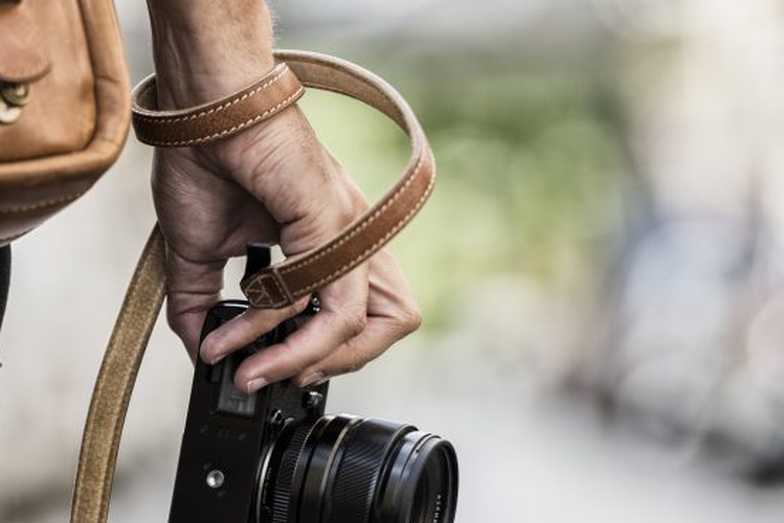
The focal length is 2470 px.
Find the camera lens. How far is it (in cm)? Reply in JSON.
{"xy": [360, 501], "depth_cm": 97.4}
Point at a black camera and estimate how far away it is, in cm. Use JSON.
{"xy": [294, 498], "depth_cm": 98.4}
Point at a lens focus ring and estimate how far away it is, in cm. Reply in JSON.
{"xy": [352, 503], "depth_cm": 97.3}
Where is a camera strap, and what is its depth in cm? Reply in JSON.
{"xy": [257, 291], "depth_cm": 89.5}
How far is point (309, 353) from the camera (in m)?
0.909
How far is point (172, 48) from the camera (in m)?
0.886
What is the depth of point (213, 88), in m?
0.875
